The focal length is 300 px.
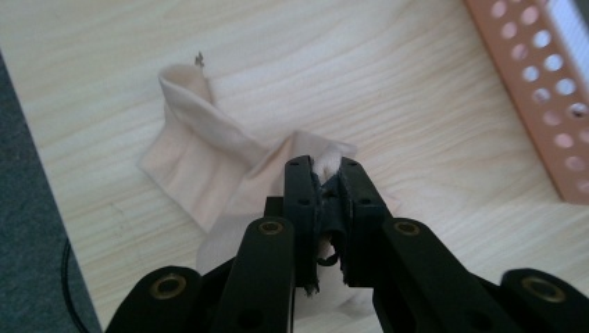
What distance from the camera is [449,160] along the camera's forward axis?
199mm

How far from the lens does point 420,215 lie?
0.195 m

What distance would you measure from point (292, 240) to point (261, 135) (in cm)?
13.2

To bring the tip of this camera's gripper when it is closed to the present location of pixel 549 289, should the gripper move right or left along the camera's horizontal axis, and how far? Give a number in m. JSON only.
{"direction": "right", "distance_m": 0.039}

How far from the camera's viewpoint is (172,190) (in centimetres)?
18.5

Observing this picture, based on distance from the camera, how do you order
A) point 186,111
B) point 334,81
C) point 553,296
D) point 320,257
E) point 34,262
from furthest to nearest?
point 34,262
point 334,81
point 186,111
point 320,257
point 553,296

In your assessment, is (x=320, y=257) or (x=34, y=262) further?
(x=34, y=262)

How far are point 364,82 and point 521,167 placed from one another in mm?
120

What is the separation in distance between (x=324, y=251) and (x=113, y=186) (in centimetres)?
15.4

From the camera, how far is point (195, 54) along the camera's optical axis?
0.646 ft

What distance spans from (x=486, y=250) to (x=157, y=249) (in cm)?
20.9

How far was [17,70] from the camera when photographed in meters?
0.190

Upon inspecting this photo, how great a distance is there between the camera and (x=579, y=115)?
0.167 metres

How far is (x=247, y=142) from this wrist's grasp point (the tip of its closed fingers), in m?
0.083

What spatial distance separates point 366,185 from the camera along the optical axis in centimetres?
9.2

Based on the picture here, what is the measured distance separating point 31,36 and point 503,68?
309 mm

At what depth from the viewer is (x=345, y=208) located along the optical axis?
89 mm

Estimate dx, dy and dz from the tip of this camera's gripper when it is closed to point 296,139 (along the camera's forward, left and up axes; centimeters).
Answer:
(7.5, 0.8, 2.4)

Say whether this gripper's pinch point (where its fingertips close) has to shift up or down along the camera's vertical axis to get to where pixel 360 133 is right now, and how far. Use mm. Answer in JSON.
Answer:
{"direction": "up", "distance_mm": 29}

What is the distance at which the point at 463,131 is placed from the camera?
20.2 cm

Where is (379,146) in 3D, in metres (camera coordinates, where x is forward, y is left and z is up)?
(0.198, -0.056, 0.013)

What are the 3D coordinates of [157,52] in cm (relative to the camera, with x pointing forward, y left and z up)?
(19.6, 8.9, 7.5)

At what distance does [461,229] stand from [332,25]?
0.527 feet

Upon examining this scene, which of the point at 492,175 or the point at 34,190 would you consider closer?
the point at 492,175

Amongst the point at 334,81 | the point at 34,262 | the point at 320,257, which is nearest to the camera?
the point at 320,257

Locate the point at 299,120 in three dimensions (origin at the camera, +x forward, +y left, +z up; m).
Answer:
(0.196, -0.003, 0.030)
